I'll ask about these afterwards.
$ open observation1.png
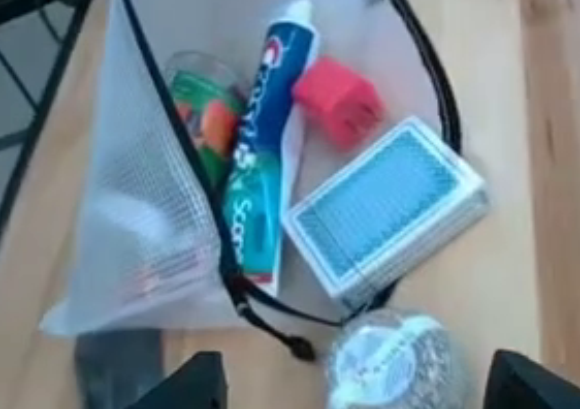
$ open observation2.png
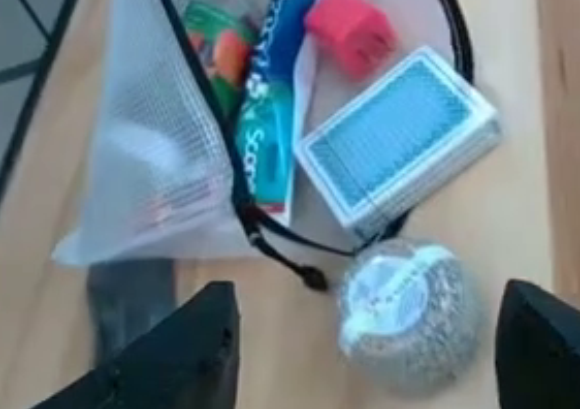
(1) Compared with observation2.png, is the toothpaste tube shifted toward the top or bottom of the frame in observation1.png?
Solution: bottom
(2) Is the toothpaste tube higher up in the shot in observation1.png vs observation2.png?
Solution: no
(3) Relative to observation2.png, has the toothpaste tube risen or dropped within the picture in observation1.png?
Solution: dropped
